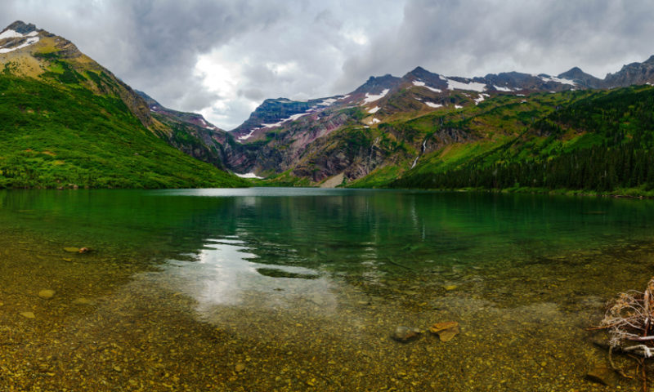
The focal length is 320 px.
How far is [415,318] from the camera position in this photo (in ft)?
44.8

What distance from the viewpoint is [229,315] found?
1367cm

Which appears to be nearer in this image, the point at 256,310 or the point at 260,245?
the point at 256,310

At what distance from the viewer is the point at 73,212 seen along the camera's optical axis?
58.4 metres

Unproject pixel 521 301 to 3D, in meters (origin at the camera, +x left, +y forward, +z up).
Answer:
(-9.49, 15.68, -5.17)

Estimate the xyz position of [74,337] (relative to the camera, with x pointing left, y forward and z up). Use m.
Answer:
(8.78, 11.17, -4.94)

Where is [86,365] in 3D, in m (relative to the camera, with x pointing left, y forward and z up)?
(7.19, 9.59, -5.07)

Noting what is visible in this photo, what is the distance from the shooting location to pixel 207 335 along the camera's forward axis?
38.7 ft

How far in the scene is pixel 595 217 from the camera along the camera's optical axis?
58.4 m

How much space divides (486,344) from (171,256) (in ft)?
75.8

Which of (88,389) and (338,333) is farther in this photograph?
(338,333)

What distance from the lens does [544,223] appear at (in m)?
50.9

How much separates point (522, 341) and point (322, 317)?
24.8 ft

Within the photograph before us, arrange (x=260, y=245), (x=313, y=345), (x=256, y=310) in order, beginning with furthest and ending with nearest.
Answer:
(x=260, y=245) > (x=256, y=310) > (x=313, y=345)

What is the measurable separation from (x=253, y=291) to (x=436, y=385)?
10669mm

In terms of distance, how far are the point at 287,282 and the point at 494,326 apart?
11074mm

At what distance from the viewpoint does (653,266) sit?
2245cm

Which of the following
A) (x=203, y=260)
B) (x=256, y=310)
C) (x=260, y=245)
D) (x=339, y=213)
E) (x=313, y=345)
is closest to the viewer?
(x=313, y=345)

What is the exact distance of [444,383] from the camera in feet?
30.3

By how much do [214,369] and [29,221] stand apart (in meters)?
50.7

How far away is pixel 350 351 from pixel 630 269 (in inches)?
885

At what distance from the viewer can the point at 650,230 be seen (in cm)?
4175

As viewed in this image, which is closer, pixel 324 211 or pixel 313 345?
pixel 313 345
